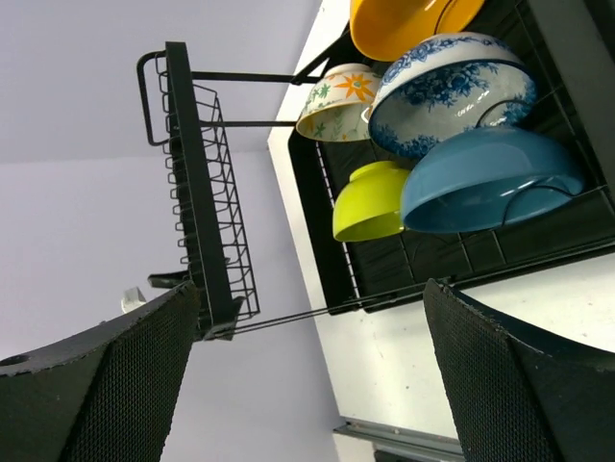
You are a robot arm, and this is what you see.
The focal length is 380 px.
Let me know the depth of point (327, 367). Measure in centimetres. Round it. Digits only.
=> 91
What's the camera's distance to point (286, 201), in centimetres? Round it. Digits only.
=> 91
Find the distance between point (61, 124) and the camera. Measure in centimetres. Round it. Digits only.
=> 76
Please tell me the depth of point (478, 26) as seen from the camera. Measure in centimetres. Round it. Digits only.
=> 33
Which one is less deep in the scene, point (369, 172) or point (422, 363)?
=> point (369, 172)
